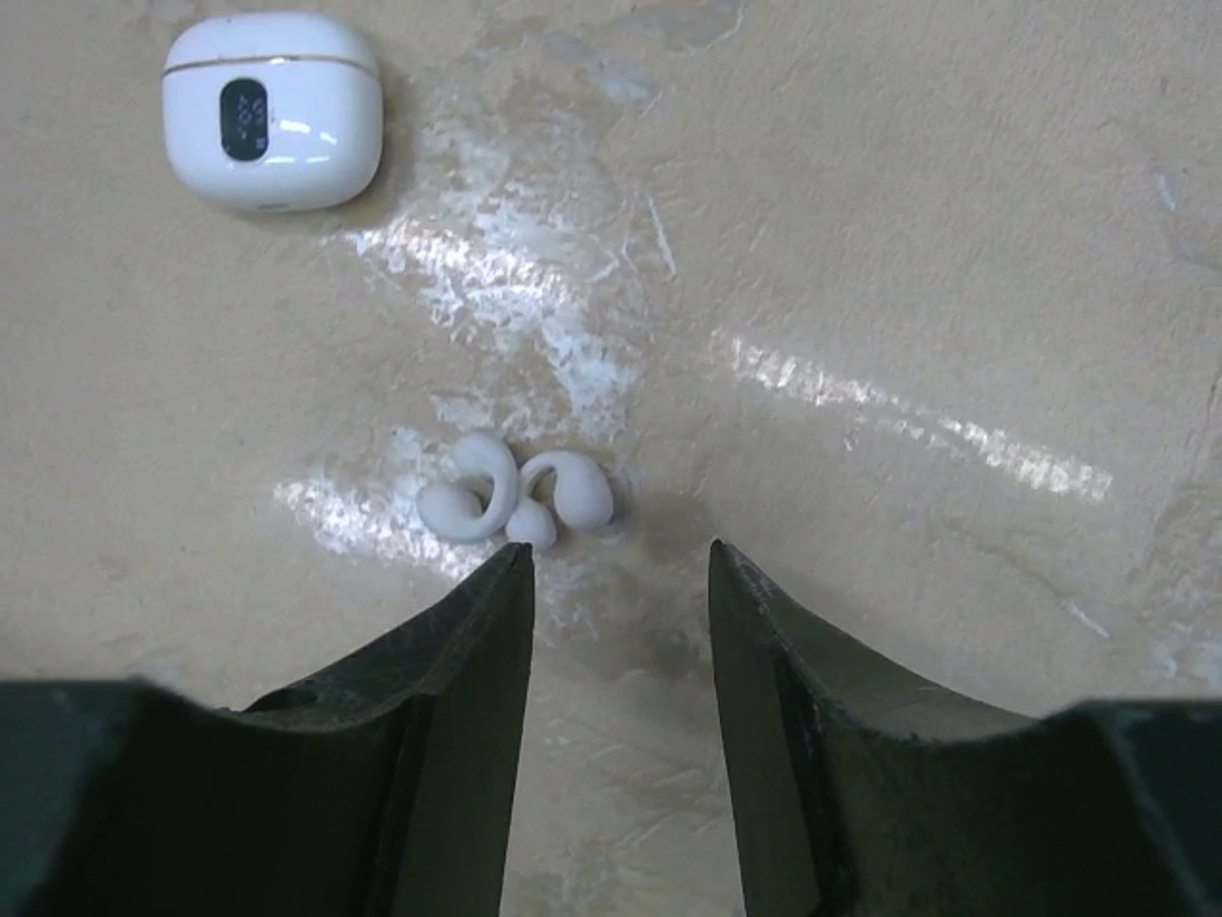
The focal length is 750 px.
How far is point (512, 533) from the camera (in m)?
0.183
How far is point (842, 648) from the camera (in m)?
0.092
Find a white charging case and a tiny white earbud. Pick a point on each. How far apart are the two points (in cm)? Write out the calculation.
White charging case: pixel (270, 94), depth ≈ 17.2 cm
Tiny white earbud: pixel (451, 514), depth ≈ 17.9 cm
Offset across the image ≈ 10.5 cm
Depth offset = 17.9 − 17.2 = 0.7 cm
Straight-line distance = √(offset across the image² + depth offset²) = √(10.5² + 0.7²) = 10.5 cm
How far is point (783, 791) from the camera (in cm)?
7.7
